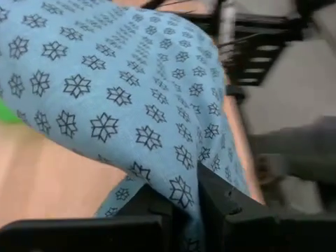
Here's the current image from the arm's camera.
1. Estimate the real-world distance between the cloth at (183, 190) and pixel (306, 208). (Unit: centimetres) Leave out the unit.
131.7
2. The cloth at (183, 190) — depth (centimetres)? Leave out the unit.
7.4
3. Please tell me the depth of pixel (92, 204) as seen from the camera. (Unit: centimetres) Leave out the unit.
34.4
